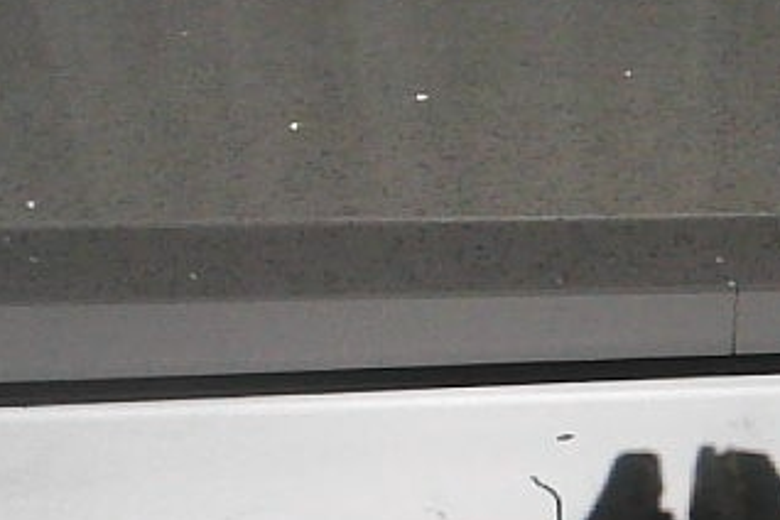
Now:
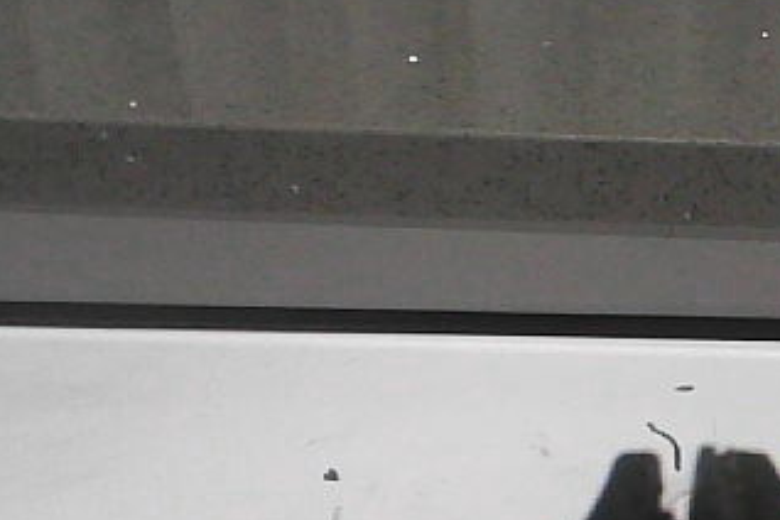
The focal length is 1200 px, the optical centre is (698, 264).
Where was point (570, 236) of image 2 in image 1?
[453, 303]
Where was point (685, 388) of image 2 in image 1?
[565, 437]
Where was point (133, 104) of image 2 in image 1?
[31, 204]
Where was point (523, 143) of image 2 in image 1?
[405, 227]
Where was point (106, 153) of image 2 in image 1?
[10, 255]
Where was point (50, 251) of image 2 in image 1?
out of view
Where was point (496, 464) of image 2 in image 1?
out of view
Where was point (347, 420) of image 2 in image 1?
[259, 494]
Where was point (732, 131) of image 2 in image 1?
[596, 203]
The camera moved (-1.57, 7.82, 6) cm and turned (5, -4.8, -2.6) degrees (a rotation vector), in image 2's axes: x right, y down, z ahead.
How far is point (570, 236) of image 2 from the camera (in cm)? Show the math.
Match in image 1: (453, 303)
Lens distortion: small
With the camera's turn undone = (453, 303) rotated by (-5, 4.8, 2.6) degrees = (551, 398)
Parallax in y = 398 - 236 = 162 px
Pixels from centre = 398 - 264 = 134 px
Depth = (focal length * move down - pixels from centre * move ahead) / parallax = (1200 * 7.82 - 134 * 6) / 162 = (9384 - 804) / 162 = 8580 / 162 = 53.0 cm
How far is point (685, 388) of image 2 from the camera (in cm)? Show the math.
Match in image 1: (565, 437)
Lens distortion: small
With the camera's turn undone = (565, 437) rotated by (-5, 4.8, 2.6) degrees = (655, 540)
Parallax in y = 540 - 388 = 152 px
Pixels from centre = 540 - 264 = 276 px
Depth = (focal length * move down - pixels from centre * move ahead) / parallax = (1200 * 7.82 - 276 * 6) / 152 = (9384 - 1656) / 152 = 7728 / 152 = 50.8 cm
